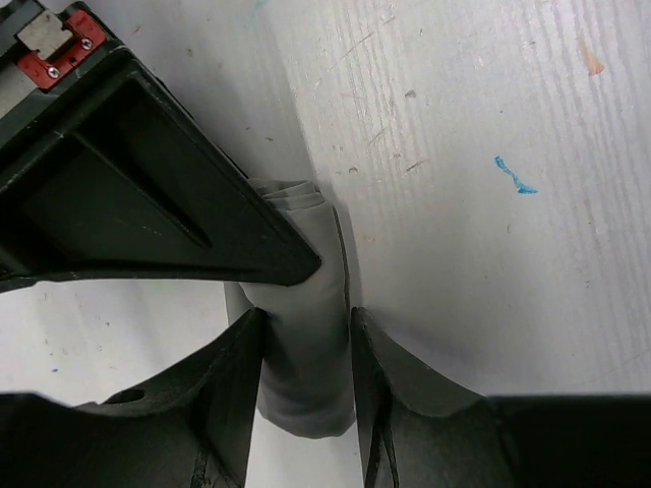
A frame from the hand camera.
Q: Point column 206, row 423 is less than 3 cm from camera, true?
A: No
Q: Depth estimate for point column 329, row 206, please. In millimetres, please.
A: It's roughly 144 mm from the lens.
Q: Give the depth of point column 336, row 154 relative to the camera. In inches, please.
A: Approximately 5.7 in.
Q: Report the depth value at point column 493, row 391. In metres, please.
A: It's about 0.140 m away.
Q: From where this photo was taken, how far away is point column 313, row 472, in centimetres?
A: 17.8 cm from the camera.
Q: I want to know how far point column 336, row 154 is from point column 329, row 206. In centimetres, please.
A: Close to 2.0 cm.
